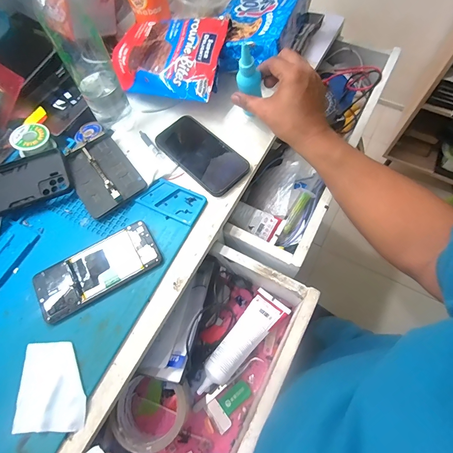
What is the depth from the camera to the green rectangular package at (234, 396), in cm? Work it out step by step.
Edges: (222, 408), (248, 384)
Real size parallel to the image plane ≈ 5.0 cm
Size in pixels = √((248 − 222)² + (408 − 384)²) = 35 px
Focal length ≈ 300 px
Depth = focal length × real size ÷ size in pixels = 300 × 5.0 ÷ 35 = 42.9 cm
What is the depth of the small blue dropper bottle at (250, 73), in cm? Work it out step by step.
Edges: (248, 43), (249, 95)
Real size parallel to the image plane ≈ 7.6 cm
Size in pixels = √((249 − 248)² + (95 − 43)²) = 52 px
Depth = focal length × real size ÷ size in pixels = 300 × 7.6 ÷ 52 = 43.8 cm
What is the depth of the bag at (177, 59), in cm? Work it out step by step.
Edges: (111, 59), (218, 59)
Real size parallel to the image plane ≈ 18.0 cm
Size in pixels = 218 − 111 = 107 px
Depth = focal length × real size ÷ size in pixels = 300 × 18.0 ÷ 107 = 50.5 cm
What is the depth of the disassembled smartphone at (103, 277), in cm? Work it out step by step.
Edges: (38, 302), (154, 241)
Real size parallel to the image plane ≈ 16.9 cm
Size in pixels = √((154 − 38)² + (302 − 241)²) = 131 px
Depth = focal length × real size ÷ size in pixels = 300 × 16.9 ÷ 131 = 38.7 cm
